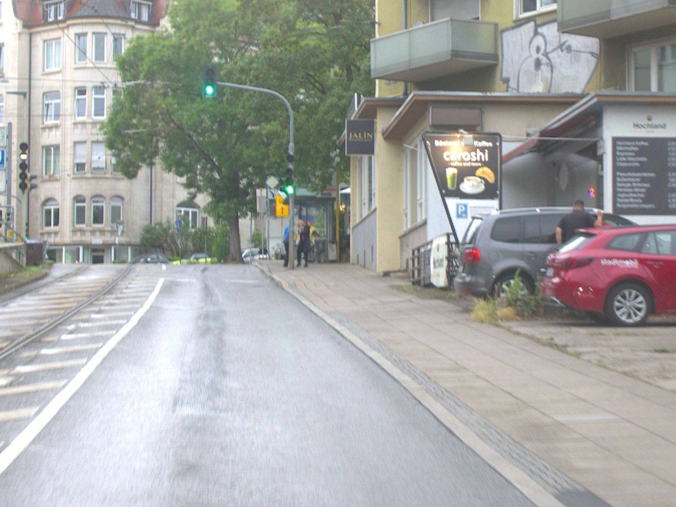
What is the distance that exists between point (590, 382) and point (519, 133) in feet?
82.0

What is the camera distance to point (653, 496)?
30.8 ft

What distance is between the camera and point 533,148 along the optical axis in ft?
121

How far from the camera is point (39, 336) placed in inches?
807

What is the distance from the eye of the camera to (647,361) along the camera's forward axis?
1781 cm

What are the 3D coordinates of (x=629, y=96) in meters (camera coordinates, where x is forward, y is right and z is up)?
(33.17, 5.66, 3.03)

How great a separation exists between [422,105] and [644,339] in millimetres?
21305

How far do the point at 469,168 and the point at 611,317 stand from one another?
26.4ft

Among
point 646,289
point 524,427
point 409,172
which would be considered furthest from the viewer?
point 409,172

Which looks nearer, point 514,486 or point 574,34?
point 514,486

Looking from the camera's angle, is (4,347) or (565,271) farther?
(565,271)

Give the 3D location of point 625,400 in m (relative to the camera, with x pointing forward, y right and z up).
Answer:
(14.30, 2.41, -1.23)

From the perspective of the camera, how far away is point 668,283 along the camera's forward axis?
77.7 feet

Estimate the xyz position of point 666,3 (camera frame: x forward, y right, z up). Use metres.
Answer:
(37.34, 7.20, 5.45)

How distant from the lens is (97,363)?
17.1m

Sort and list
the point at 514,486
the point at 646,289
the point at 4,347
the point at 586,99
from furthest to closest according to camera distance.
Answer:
1. the point at 586,99
2. the point at 646,289
3. the point at 4,347
4. the point at 514,486

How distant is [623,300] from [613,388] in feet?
28.0

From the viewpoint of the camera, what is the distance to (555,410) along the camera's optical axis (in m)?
13.6

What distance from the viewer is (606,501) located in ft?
29.8

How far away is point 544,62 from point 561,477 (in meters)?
33.8

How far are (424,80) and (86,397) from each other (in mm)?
34665

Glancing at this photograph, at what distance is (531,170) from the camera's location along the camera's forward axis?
4047 centimetres

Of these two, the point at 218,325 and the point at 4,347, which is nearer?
the point at 4,347
